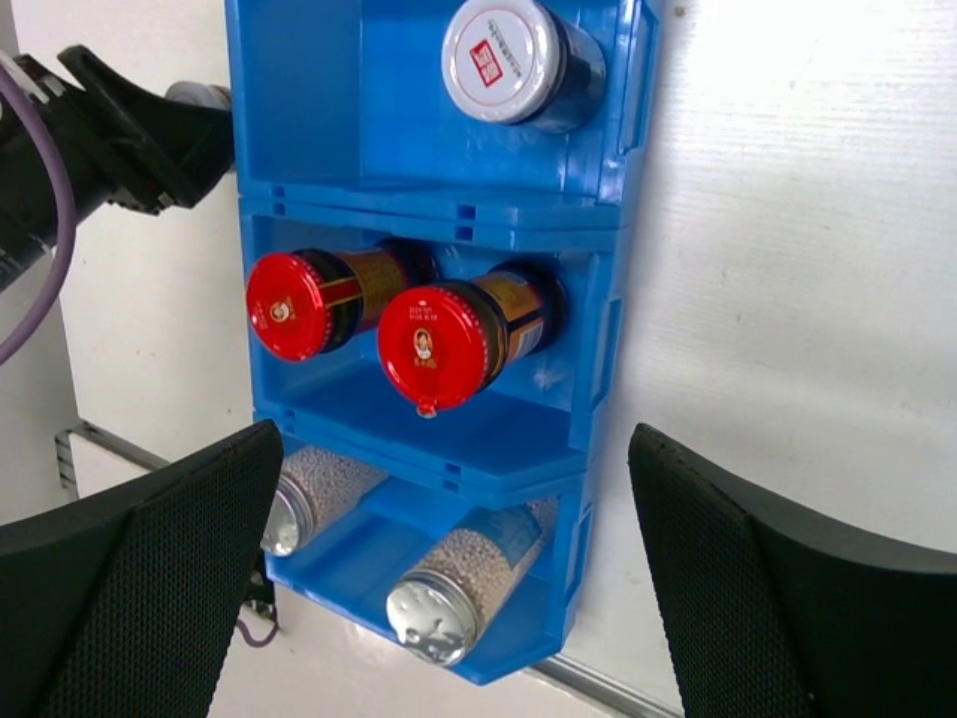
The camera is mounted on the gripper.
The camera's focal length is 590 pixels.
* **fingertips to the red-capped jar at (x=450, y=335) along approach axis:** 12 cm
